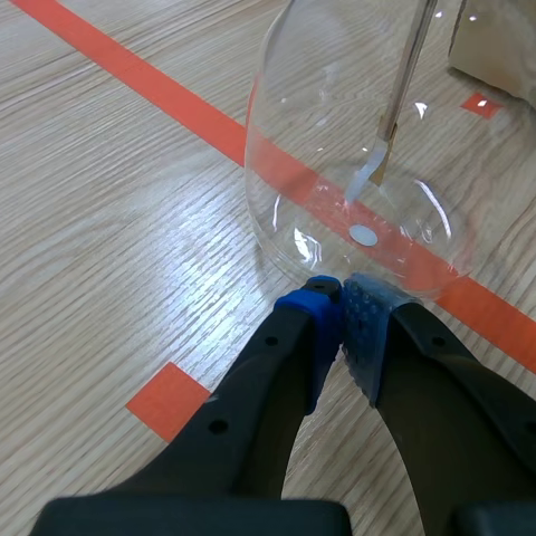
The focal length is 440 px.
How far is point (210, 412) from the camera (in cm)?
7.0
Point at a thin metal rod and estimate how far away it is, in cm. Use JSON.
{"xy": [415, 50], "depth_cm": 12.1}
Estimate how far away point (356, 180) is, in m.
0.200
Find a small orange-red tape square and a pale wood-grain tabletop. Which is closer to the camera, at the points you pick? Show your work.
Small orange-red tape square: at (169, 401), depth: about 14.4 cm
Pale wood-grain tabletop: at (80, 213), depth: about 18.2 cm
Comparison: 14.4 < 18.2
Closer to the camera: small orange-red tape square
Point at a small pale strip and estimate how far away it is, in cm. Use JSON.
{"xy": [364, 175], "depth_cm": 20.1}
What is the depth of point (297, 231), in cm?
18.2
